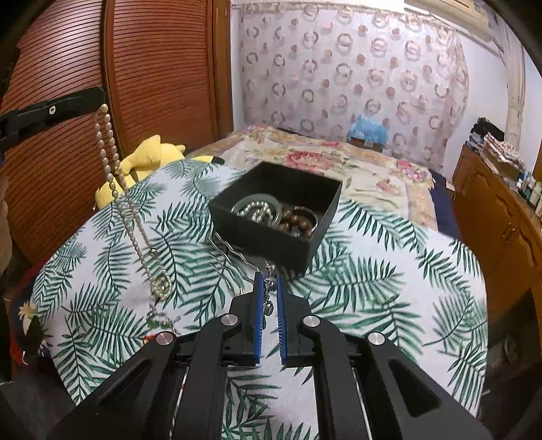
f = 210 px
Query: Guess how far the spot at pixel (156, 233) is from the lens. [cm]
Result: approx. 28.4 centimetres
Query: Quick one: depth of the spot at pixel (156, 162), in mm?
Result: approx. 648 millimetres
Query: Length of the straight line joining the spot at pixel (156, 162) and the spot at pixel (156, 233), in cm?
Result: approx. 49.9 centimetres
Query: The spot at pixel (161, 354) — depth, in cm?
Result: approx. 5.6 centimetres
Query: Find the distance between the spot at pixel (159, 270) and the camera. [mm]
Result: approx. 234 millimetres
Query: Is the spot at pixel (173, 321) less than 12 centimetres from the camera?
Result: no
